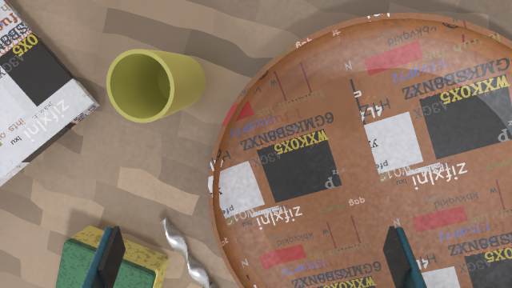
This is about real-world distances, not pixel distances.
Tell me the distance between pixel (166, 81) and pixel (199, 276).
12.4 centimetres.

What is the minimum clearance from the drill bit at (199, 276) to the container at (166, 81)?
7.0 centimetres.

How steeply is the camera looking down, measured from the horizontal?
74 deg.

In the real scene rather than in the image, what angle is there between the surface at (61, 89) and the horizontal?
23 deg.

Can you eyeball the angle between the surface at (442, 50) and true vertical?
72 deg.

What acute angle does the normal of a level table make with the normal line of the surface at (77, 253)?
0 deg.

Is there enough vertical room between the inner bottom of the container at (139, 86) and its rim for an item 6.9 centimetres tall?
No.

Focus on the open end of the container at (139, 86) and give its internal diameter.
3.0 centimetres.

